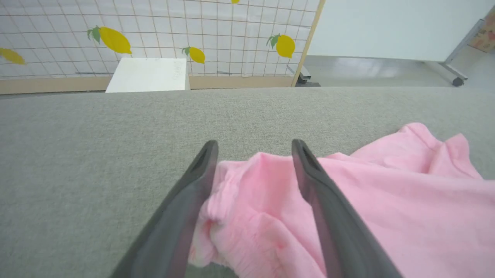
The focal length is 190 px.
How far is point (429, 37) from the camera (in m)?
1.003
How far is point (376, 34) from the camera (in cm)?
93.4
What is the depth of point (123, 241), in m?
0.130
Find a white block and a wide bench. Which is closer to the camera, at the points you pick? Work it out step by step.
White block: pixel (148, 75), depth ≈ 61.2 cm
Wide bench: pixel (77, 154), depth ≈ 17.3 cm
Comparison: 17.3 < 61.2
Answer: wide bench
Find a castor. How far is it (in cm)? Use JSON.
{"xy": [458, 81], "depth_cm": 122.3}
